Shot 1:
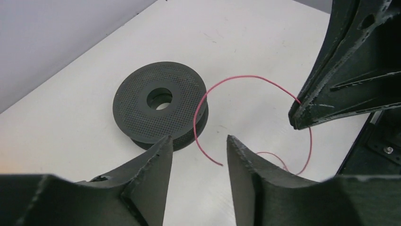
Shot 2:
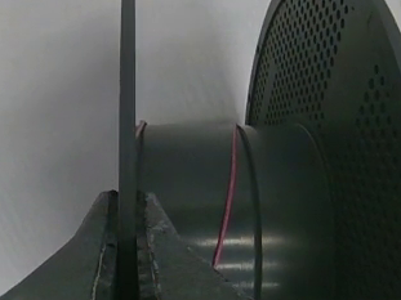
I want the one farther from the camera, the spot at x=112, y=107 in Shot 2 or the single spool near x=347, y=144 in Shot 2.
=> The spot at x=112, y=107 in Shot 2 is the more distant one.
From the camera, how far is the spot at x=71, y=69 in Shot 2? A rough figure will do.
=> 305mm, roughly.
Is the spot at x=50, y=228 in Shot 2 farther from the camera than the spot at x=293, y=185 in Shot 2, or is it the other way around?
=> The spot at x=50, y=228 in Shot 2 is the farther one.
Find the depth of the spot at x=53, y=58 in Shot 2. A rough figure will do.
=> 304mm, roughly.
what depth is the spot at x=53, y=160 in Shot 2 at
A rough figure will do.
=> It's roughly 306mm from the lens.
